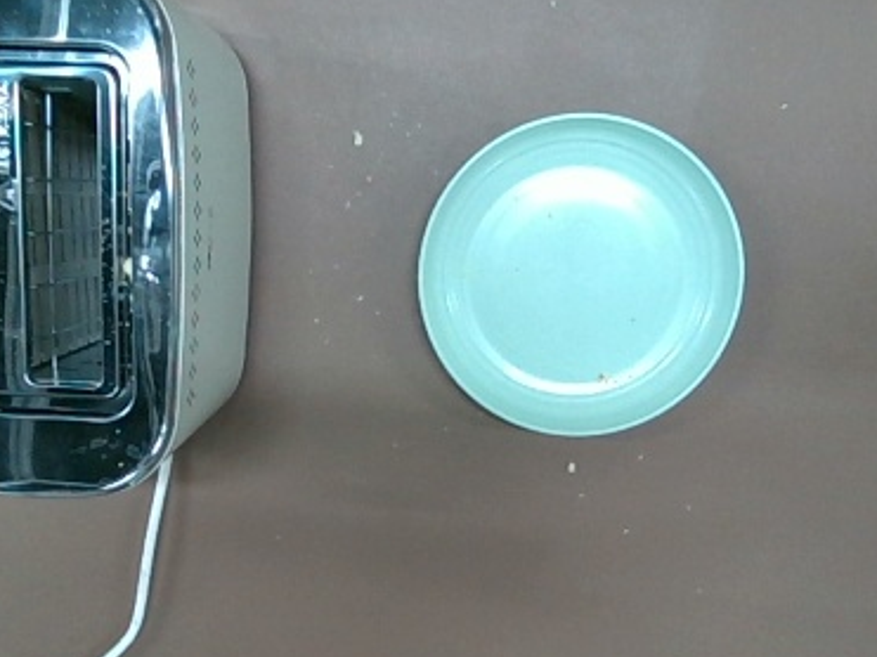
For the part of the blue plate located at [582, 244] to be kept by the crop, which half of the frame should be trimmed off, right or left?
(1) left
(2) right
1
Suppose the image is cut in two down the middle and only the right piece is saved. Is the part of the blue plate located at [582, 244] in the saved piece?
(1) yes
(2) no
1
